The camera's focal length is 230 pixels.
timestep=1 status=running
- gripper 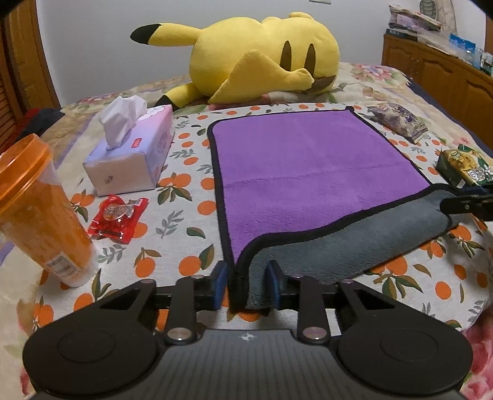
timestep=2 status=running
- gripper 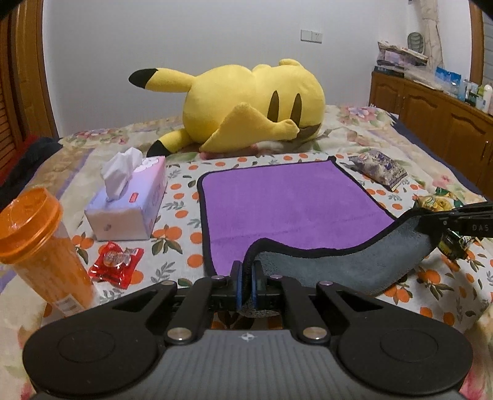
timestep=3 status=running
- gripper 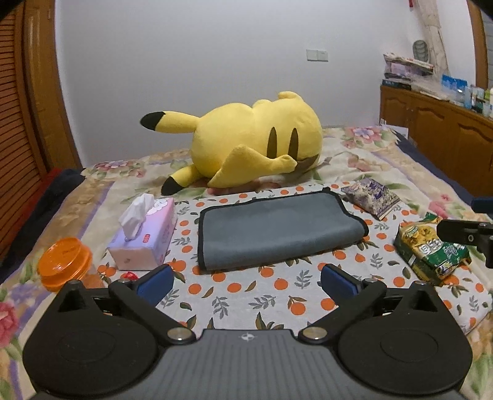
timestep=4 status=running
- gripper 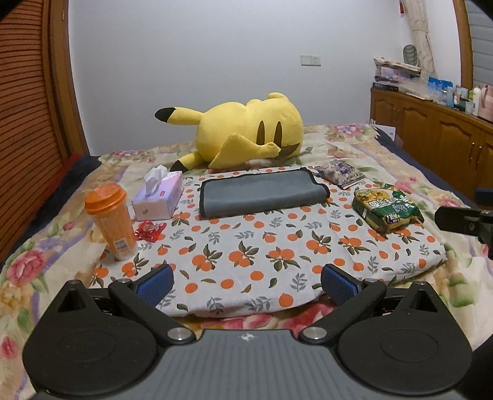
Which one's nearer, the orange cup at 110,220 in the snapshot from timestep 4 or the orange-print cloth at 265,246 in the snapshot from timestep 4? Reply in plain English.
Between the orange cup at 110,220 in the snapshot from timestep 4 and the orange-print cloth at 265,246 in the snapshot from timestep 4, the lens is nearest to the orange cup.

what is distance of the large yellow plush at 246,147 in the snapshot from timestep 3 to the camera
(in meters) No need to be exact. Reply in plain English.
The large yellow plush at 246,147 in the snapshot from timestep 3 is at a depth of 0.50 m.

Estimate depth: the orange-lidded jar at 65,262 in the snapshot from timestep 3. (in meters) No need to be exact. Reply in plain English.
The distance between the camera and the orange-lidded jar at 65,262 in the snapshot from timestep 3 comes out to 0.19 m.

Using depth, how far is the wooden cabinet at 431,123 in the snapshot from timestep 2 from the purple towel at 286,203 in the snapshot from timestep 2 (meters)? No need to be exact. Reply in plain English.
The straight-line distance between the wooden cabinet at 431,123 in the snapshot from timestep 2 and the purple towel at 286,203 in the snapshot from timestep 2 is 1.39 m.

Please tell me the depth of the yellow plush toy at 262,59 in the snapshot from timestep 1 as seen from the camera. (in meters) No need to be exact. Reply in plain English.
Measured from the camera, the yellow plush toy at 262,59 in the snapshot from timestep 1 is 0.36 m away.

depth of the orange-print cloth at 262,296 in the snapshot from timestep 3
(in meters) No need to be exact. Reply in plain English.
The orange-print cloth at 262,296 in the snapshot from timestep 3 appears at a camera distance of 0.31 m.

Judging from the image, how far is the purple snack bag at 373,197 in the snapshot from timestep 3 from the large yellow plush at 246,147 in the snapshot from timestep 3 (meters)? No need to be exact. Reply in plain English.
A straight line from the purple snack bag at 373,197 in the snapshot from timestep 3 to the large yellow plush at 246,147 in the snapshot from timestep 3 would be 0.30 m long.

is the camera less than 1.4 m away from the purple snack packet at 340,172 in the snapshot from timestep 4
Yes.

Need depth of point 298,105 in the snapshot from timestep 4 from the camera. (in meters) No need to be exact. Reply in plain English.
The range from the camera to point 298,105 in the snapshot from timestep 4 is 1.67 m.

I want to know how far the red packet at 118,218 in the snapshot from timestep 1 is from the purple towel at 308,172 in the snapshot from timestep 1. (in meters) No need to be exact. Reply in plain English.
The Euclidean distance from the red packet at 118,218 in the snapshot from timestep 1 to the purple towel at 308,172 in the snapshot from timestep 1 measures 0.22 m.

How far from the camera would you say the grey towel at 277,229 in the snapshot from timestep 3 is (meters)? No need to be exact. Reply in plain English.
The estimated depth of the grey towel at 277,229 in the snapshot from timestep 3 from the camera is 0.41 m.

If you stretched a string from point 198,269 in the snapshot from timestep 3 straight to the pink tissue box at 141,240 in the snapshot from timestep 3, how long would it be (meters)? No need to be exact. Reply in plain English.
The segment joining point 198,269 in the snapshot from timestep 3 and the pink tissue box at 141,240 in the snapshot from timestep 3 has a length of 0.10 m.

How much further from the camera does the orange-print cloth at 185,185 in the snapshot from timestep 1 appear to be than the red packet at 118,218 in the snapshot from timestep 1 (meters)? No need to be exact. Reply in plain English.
The orange-print cloth at 185,185 in the snapshot from timestep 1 sits deeper in the scene than the red packet at 118,218 in the snapshot from timestep 1, by 0.05 m.

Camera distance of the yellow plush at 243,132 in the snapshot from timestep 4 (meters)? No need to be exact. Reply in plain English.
The depth of the yellow plush at 243,132 in the snapshot from timestep 4 is 0.71 m.

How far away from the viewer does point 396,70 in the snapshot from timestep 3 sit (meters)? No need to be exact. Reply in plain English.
Point 396,70 in the snapshot from timestep 3 appears at a camera distance of 1.23 m.

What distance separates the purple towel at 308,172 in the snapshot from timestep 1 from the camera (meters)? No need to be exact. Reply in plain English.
In camera coordinates, the purple towel at 308,172 in the snapshot from timestep 1 has a depth of 0.26 m.

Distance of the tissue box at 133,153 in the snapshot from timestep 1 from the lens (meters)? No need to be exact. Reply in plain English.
The tissue box at 133,153 in the snapshot from timestep 1 sits 0.22 m from the camera.

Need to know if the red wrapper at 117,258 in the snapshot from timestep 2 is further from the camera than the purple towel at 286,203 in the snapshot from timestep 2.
No.

